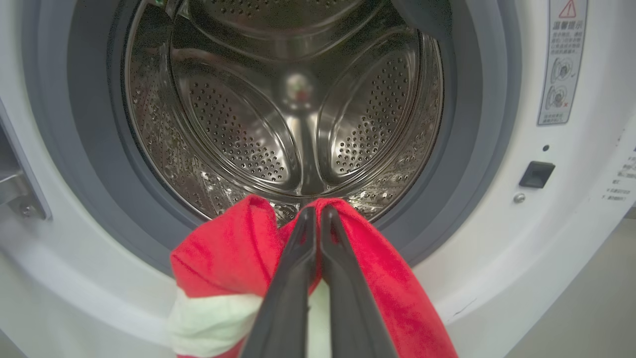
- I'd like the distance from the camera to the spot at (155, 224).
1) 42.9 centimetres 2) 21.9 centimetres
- 2
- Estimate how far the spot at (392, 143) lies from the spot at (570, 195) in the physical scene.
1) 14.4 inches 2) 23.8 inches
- 1
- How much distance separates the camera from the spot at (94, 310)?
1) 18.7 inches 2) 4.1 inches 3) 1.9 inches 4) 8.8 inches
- 4
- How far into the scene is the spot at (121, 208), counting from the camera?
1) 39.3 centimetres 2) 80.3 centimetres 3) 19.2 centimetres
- 3
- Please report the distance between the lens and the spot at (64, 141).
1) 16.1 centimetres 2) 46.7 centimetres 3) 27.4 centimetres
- 1
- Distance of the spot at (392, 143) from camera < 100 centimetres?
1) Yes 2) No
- 1
